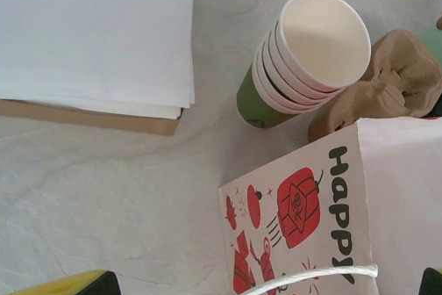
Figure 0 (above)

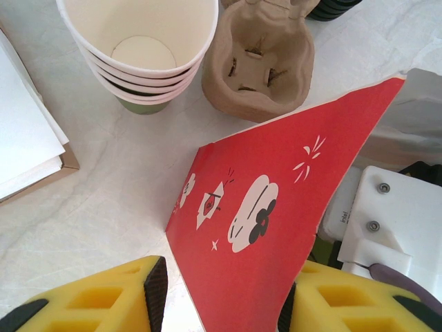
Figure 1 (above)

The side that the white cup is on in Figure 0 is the right.
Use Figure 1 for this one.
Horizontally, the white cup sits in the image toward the left.
